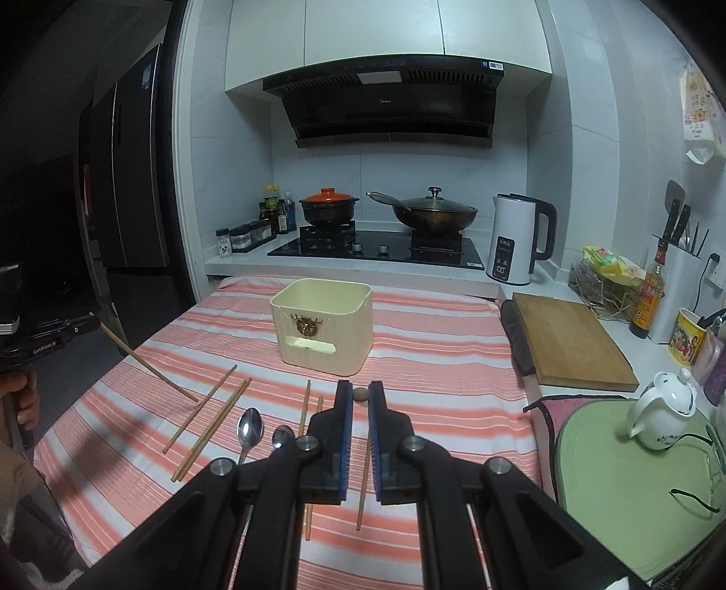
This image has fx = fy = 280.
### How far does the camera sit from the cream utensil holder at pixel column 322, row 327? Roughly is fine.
0.44 m.

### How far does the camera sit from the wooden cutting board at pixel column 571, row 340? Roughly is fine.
0.40 m.

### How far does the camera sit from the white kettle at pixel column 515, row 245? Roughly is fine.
0.63 m.

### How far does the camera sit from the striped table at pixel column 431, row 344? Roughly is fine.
0.55 m.

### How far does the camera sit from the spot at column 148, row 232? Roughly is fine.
0.90 m.

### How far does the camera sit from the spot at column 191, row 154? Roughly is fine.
0.75 m.

